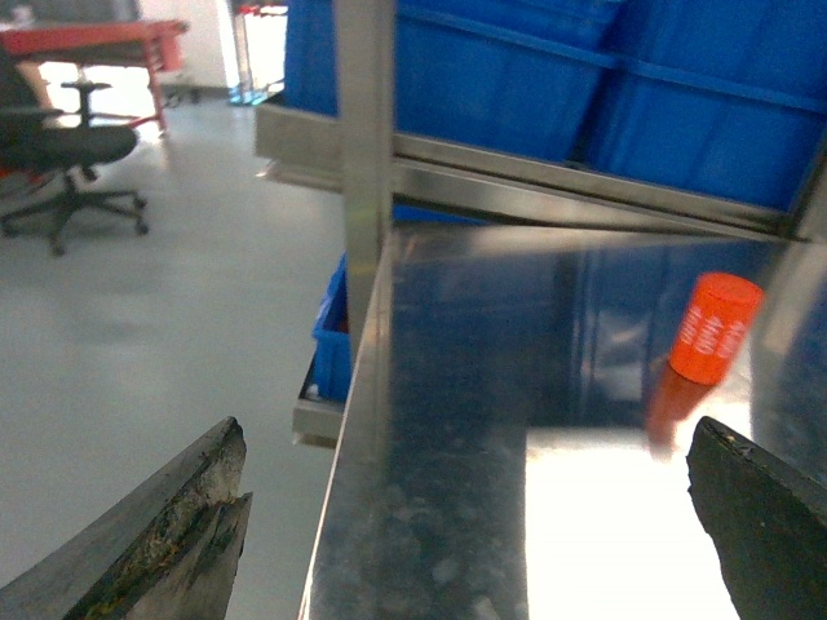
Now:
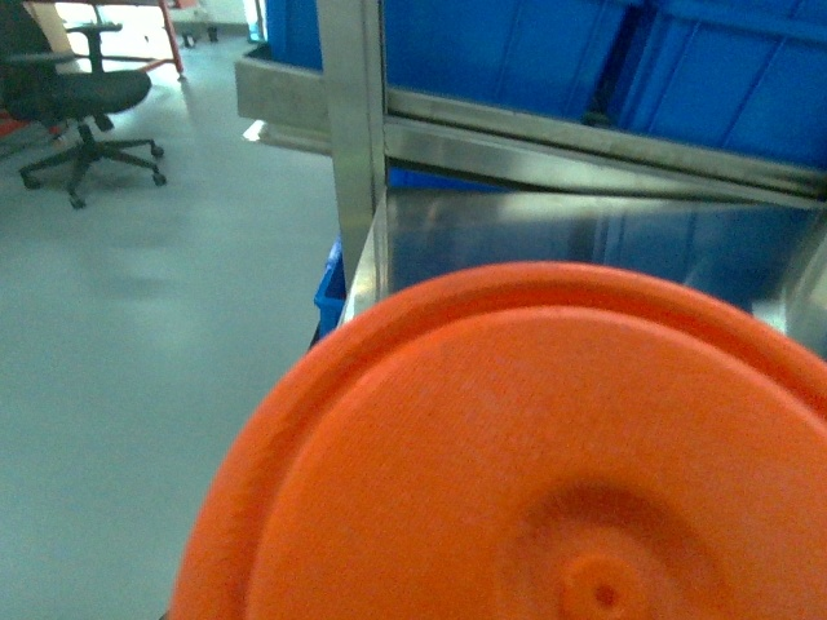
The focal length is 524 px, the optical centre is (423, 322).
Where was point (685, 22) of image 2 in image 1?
[651, 83]
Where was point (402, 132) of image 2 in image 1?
[407, 171]
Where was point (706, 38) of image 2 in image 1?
[669, 96]
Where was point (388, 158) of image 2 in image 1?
[394, 194]
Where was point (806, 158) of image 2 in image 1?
[759, 199]
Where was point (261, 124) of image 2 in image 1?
[275, 164]
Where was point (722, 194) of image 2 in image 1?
[691, 228]
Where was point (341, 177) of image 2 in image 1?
[350, 211]
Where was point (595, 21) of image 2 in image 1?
[573, 80]
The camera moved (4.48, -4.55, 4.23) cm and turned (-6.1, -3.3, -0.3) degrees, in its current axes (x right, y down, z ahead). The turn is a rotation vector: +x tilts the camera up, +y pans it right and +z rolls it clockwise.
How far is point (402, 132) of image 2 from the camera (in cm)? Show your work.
Match in image 1: (407, 171)
Lens distortion: small
Without the rotation = (407, 171) rotated by (6.1, 3.3, 0.3) degrees = (438, 108)
Shift in x = 438 - 402 = 36 px
Pixels from centre = 438 - 423 = 15 px
Depth = (focal length · move right - pixels from centre · move ahead) / shift = (524 · 4.48 - 15 · 4.23) / 36 = (2347.52 - 63.45) / 36 = 2284.07 / 36 = 63.4 cm
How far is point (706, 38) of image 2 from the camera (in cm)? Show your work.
Match in image 1: (669, 96)
Lens distortion: small
Without the rotation = (669, 96) rotated by (6.1, 3.3, 0.3) degrees = (723, 20)
Shift in y = 20 - 38 = -18 px
Pixels from centre = 20 - 322 = -302 px
Depth = (focal length · move down - pixels from centre · move ahead) / shift = (524 · (-4.55) - (-302) · 4.23) / (-18) = (-2384.2 - (-1277.46)) / (-18) = -1106.74 / (-18) = 61.5 cm
